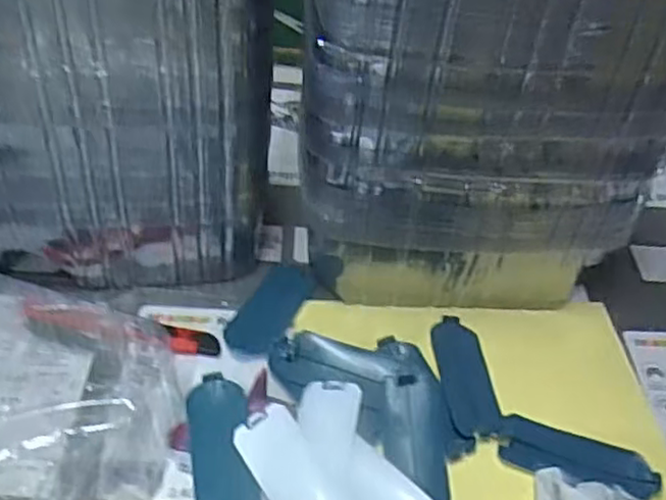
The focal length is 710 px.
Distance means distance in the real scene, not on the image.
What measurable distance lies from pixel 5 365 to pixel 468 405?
10.51 inches

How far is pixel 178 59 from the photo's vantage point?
34.9cm

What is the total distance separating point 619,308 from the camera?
0.49 m

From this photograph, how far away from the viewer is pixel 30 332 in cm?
42.6

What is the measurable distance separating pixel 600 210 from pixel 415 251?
107mm

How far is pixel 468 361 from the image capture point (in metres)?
0.43

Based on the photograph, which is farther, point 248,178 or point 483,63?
point 248,178

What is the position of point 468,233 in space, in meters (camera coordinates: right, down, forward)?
(0.078, -0.010, 0.409)

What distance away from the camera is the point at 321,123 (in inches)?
14.72

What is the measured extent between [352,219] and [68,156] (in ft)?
0.52

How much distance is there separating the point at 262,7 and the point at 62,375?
0.23 m

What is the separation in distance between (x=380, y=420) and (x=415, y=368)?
4.2cm

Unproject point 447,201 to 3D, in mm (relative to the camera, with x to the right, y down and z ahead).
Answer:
(63, -27, 390)

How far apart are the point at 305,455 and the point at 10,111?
229 millimetres

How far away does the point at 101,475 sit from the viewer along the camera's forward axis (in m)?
0.36

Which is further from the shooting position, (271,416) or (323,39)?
(271,416)

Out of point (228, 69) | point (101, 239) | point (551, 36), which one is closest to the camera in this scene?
point (551, 36)

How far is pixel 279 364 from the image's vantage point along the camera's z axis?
0.41 meters

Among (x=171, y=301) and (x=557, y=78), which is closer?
(x=557, y=78)

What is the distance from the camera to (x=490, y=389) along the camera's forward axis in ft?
1.38

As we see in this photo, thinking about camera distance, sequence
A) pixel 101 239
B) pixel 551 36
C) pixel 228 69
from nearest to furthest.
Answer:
1. pixel 551 36
2. pixel 228 69
3. pixel 101 239

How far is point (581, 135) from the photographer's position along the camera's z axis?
0.36m

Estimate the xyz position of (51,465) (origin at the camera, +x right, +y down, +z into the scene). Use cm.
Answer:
(-14.1, 10.8, 35.8)
